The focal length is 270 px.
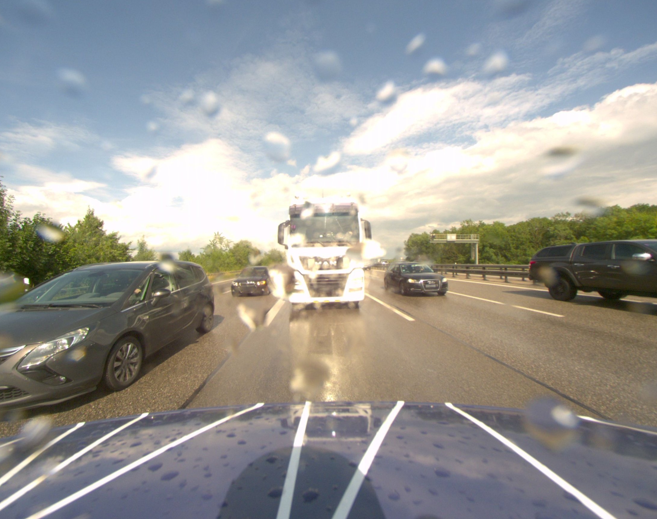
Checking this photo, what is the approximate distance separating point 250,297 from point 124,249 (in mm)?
15796

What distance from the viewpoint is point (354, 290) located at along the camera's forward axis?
8.96 metres

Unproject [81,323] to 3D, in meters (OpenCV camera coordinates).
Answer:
(-3.00, 0.77, 3.07)

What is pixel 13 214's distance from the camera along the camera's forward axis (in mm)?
11656

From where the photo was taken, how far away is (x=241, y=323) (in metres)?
7.39

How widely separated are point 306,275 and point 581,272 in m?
8.20

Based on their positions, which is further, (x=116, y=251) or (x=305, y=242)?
(x=116, y=251)

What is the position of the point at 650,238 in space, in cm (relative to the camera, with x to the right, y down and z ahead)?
(4028, -256, 3747)

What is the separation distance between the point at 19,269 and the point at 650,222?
61.9 metres

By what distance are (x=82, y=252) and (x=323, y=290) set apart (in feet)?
61.5

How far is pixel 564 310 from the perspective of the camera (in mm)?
8315

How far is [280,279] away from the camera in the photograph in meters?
27.0

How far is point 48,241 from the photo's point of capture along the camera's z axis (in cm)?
1354

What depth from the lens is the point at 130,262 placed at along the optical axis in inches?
911

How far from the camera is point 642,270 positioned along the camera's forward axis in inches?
281

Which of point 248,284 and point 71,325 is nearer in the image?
point 71,325

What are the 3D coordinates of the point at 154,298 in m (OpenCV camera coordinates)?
(-2.78, 0.62, 4.14)

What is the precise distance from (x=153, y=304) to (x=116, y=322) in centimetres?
56

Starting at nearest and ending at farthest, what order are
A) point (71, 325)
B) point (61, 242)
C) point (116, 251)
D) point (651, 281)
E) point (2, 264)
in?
point (71, 325) → point (651, 281) → point (2, 264) → point (61, 242) → point (116, 251)

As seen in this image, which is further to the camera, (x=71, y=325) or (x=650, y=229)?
(x=650, y=229)

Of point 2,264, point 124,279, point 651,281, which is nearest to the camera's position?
point 124,279

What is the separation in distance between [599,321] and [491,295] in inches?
183

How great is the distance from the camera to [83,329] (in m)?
2.92
